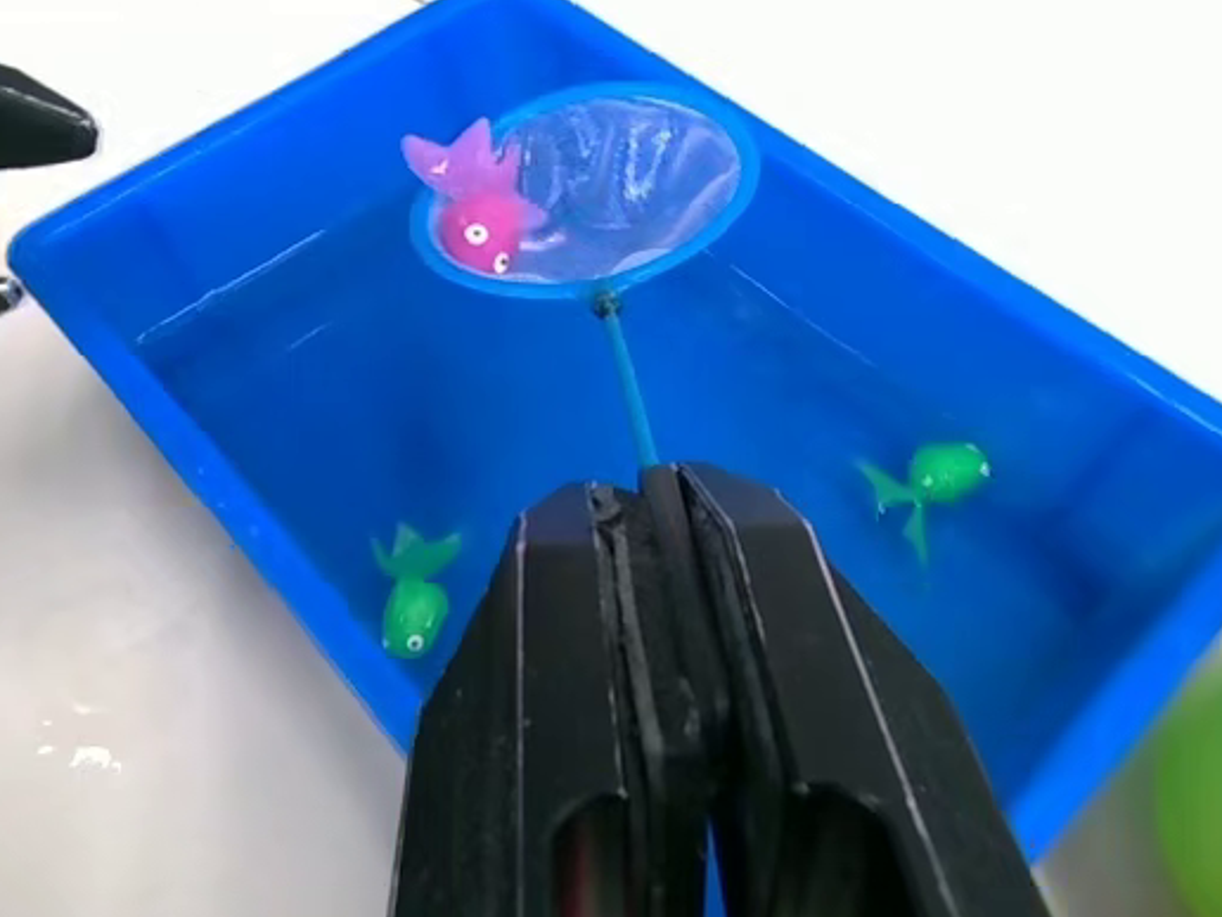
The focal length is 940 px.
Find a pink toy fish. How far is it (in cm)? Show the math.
Position in the image: (484, 221)
Opposite edges: (457, 141), (508, 269)
Size in pixels = sqrt((508 - 457)**2 + (269 - 141)**2) = 138 px
Real size ~ 3.2 cm
Distance from the camera = focal length * real size / size in pixels = 940 * 3.2 / 138 = 21.8 cm
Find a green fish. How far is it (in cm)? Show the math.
Position in the image: (946, 470)
Opposite edges: (904, 503), (976, 445)
Size in pixels = sqrt((976 - 904)**2 + (503 - 445)**2) = 92 px
Real size ~ 2.5 cm
Distance from the camera = focal length * real size / size in pixels = 940 * 2.5 / 92 = 25.5 cm
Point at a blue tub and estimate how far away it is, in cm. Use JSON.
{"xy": [304, 266], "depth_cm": 32.4}
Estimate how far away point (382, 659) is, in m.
0.196
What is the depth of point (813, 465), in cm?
26.0
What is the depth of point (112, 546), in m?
0.289
